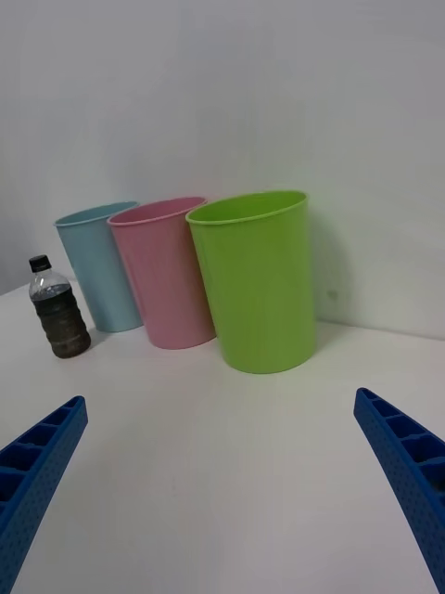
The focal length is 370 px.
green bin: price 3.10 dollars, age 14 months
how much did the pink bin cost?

i can't tell its price from a photo.

Distance of the pink bin at (167, 273) relative to the surface at (136, 322) (centimetres)?

approx. 20.7 cm

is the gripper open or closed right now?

it's open, with its two blue fingers spread wide apart.

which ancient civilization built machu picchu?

machu picchu was built by the inca.

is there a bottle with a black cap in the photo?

yes, there's a clear bottle with a black cap and dark liquid inside.

If I'm looking through this camera, how far away is the bright green bin at (260, 278) (centimetres)?

approx. 44.7 cm

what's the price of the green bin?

the green bin's price is 3.10 dollars.

